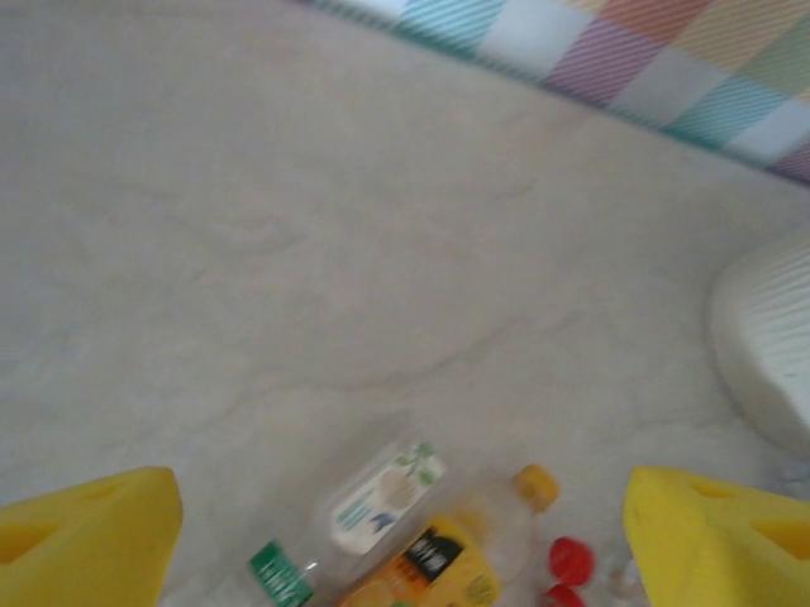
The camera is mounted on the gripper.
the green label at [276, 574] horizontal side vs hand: left
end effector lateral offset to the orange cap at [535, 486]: 96 mm to the right
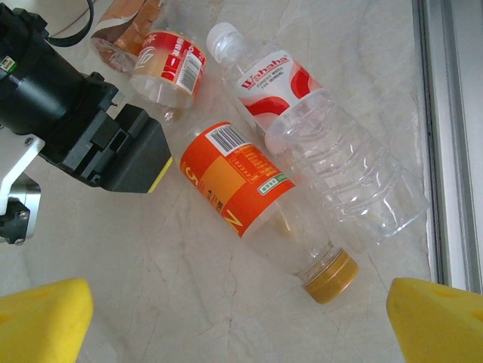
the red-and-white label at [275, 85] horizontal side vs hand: right
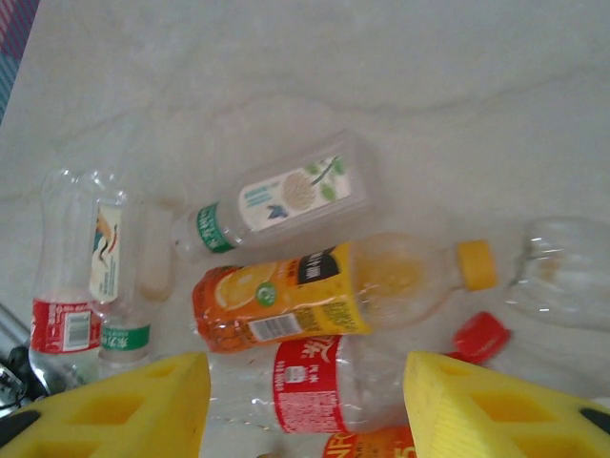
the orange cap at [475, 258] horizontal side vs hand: right
